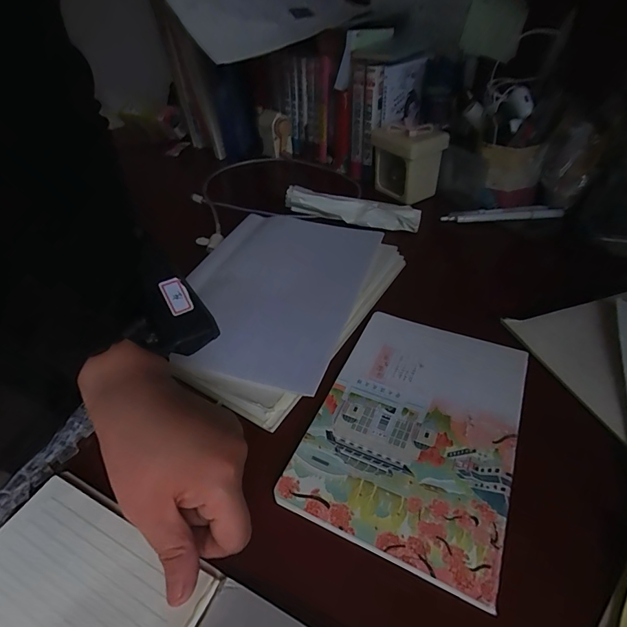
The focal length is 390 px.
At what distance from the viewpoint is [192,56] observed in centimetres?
65.8

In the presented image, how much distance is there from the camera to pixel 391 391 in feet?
1.040

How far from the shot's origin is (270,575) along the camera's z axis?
224 millimetres

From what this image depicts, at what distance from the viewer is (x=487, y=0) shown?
1.724 feet

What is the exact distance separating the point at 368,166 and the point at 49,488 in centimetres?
56.7

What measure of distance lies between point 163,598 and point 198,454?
0.268ft

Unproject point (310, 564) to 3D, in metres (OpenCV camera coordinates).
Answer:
(-0.002, 0.150, 0.230)

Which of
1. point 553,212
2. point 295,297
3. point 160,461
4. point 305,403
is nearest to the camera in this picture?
point 160,461

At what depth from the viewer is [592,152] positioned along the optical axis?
47.0cm

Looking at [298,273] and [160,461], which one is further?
[298,273]

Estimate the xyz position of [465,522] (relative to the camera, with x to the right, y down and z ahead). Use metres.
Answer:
(0.094, 0.130, 0.239)

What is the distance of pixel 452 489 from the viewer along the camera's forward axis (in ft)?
0.832

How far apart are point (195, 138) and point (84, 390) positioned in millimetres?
725

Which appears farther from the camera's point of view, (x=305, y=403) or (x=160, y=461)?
(x=305, y=403)

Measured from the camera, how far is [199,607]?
0.210 m

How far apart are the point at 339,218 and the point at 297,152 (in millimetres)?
291

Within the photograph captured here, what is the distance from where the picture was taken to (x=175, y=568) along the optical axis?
0.215m

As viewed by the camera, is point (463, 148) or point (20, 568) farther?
point (463, 148)

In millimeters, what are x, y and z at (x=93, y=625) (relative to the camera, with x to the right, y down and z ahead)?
(-119, 169, 208)

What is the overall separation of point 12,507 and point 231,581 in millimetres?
175

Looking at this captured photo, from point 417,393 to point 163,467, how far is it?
0.648 ft

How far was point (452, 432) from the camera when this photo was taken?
11.17 inches

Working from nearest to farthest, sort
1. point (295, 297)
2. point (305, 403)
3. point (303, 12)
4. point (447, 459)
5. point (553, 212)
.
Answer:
point (447, 459) → point (305, 403) → point (295, 297) → point (553, 212) → point (303, 12)
